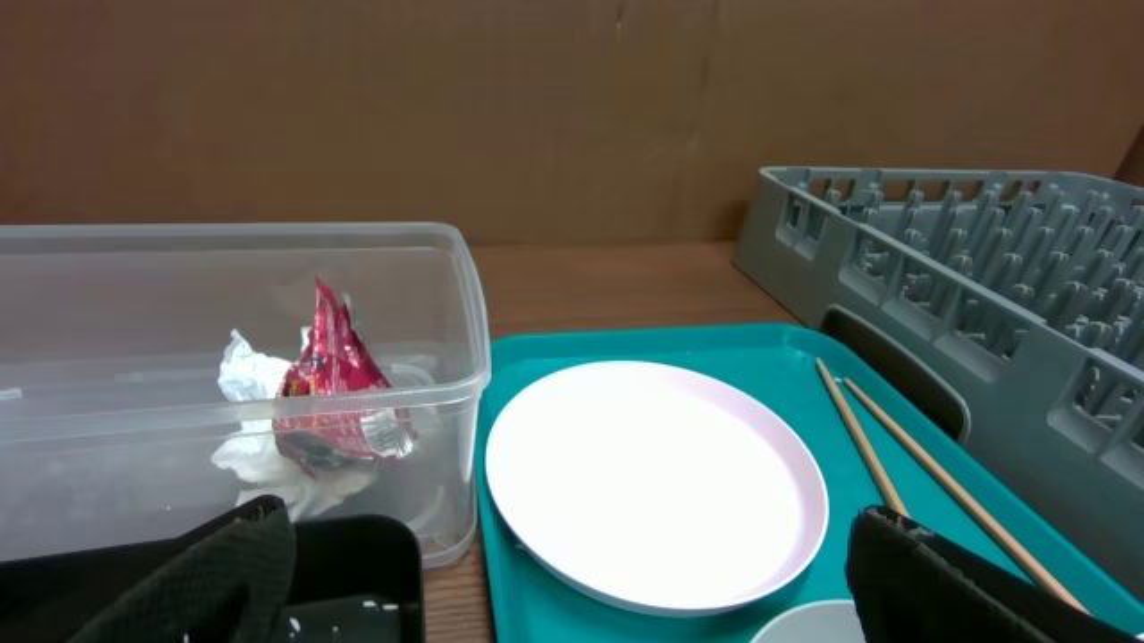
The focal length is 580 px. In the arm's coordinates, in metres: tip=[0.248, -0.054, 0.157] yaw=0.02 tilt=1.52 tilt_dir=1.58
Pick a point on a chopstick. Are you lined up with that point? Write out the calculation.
Chopstick: at (967, 501)
Where the gripper would land if lowered vertically: below the image
Gap right in the image ≈ 0.249 m
Gap up in the image ≈ 0.175 m
Image right, in the arm's axes = (cos(yaw), sin(yaw)) = (cos(0.02), sin(0.02)) = (1.000, 0.020)
Image up, in the arm's axes = (-sin(yaw), cos(yaw)) = (-0.020, 1.000)
Move = gap right × image right + gap up × image up = 0.249 × (1.000, 0.020) + 0.175 × (-0.020, 1.000) = (0.245, 0.180) m
Target = tip + move = (0.248, -0.054) + (0.245, 0.180) = (0.493, 0.126) m
Distance to move = √(0.245² + 0.180²) = 0.304 m
Lined up (within 0.02 m)? 0.304 ≥ 0.02, so no
